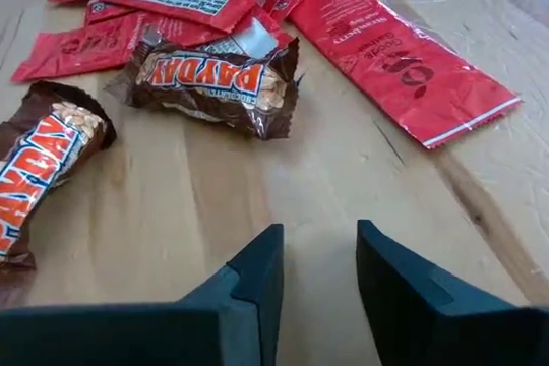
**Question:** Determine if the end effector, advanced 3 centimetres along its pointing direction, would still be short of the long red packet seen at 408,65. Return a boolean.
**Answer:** True

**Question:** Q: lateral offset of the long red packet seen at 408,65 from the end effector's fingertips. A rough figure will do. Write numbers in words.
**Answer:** Right by four centimetres

